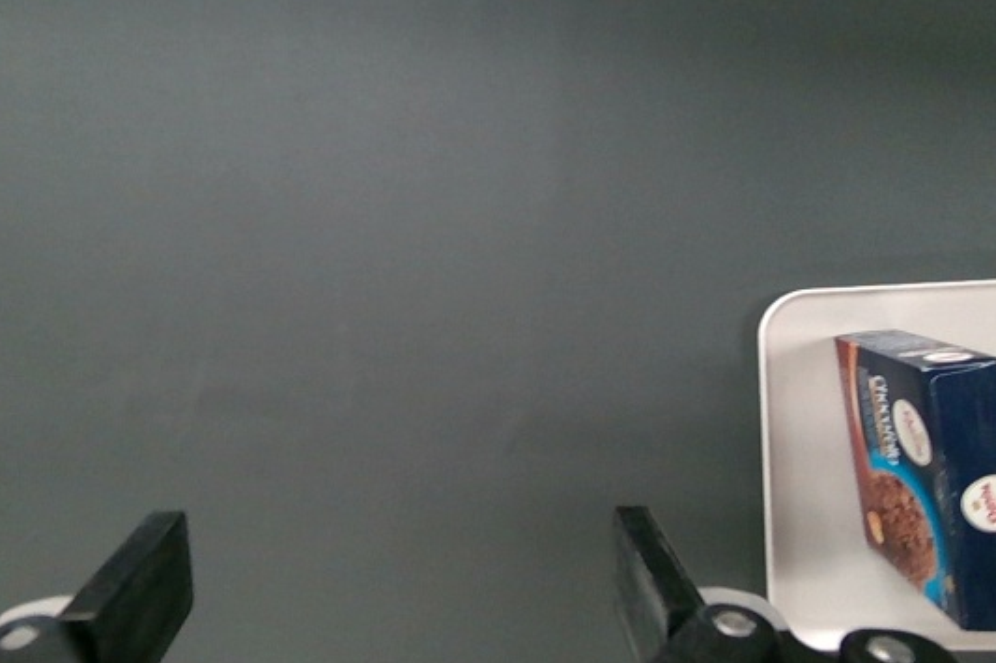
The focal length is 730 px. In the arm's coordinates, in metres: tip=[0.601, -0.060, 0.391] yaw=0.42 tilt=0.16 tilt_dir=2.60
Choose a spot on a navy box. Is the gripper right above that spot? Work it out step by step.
Navy box: at (925, 398)
Spot straight below the gripper: (478, 327)
Error right in the picture ≈ 0.261 m
Error up in the picture ≈ -0.029 m
Picture right, in the arm's axes = (cos(yaw), sin(yaw)) = (cos(0.42), sin(0.42)) = (0.913, 0.408)
Picture up, in the arm's axes = (-sin(yaw), cos(yaw)) = (-0.408, 0.913)
Move = error right × picture right + error up × picture up = 0.261 × (0.913, 0.408) + (-0.029) × (-0.408, 0.913) = (0.250, 0.080) m
New position = tip + move = (0.601, -0.060) + (0.250, 0.080) = (0.851, 0.020) m
Length of the move = √(0.250² + 0.080²) = 0.262 m
Lined up (within 0.02 m)? 0.262 ≥ 0.02, so no
